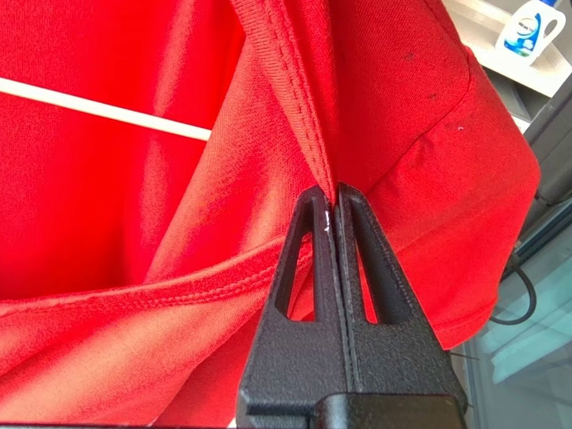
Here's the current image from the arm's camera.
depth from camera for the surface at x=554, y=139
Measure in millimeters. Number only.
324
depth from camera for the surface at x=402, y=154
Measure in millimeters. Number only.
155
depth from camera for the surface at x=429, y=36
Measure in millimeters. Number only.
135
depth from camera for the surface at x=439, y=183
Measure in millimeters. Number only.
159
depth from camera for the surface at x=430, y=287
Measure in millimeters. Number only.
200
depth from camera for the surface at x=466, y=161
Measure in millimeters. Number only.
158
